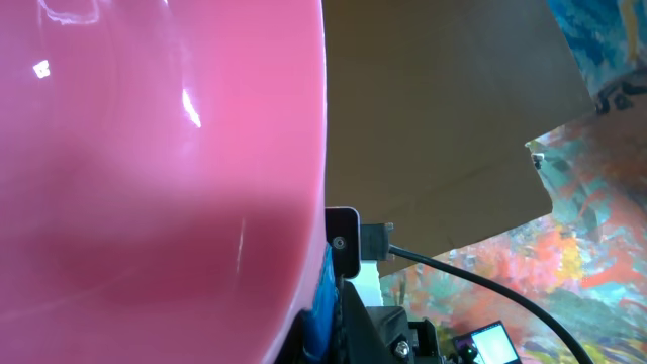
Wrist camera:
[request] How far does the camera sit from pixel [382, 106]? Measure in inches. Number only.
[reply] 28.1
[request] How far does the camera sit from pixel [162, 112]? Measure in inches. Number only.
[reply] 5.8
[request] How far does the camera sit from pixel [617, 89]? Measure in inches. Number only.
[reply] 70.4
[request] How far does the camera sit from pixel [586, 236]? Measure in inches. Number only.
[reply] 82.9
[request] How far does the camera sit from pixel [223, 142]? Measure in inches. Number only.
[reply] 5.5
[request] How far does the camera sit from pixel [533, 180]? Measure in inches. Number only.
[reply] 27.0
